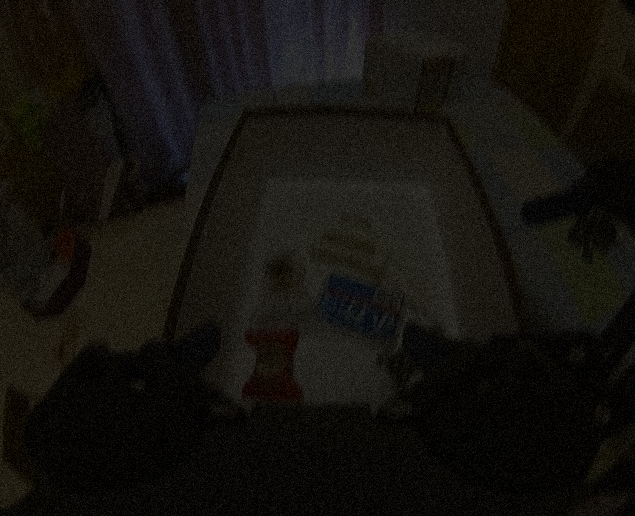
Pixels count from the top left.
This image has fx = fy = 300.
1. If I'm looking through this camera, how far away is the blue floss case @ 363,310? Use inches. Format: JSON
{"answer_in": 10.5}
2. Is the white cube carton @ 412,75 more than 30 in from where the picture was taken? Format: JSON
{"answer": false}
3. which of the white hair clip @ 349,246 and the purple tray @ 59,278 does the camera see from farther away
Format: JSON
{"answer": "purple tray"}
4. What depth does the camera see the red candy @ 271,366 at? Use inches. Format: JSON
{"answer_in": 9.6}
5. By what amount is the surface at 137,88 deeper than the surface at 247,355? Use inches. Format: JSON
{"answer_in": 32.4}
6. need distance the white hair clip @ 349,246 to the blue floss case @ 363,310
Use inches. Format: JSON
{"answer_in": 3.0}
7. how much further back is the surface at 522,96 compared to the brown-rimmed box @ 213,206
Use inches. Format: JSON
{"answer_in": 16.1}
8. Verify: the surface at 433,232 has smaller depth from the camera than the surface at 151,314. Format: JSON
{"answer": true}
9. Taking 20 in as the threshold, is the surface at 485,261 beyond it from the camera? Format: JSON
{"answer": false}
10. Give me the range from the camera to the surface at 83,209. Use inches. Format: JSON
{"answer_in": 30.4}
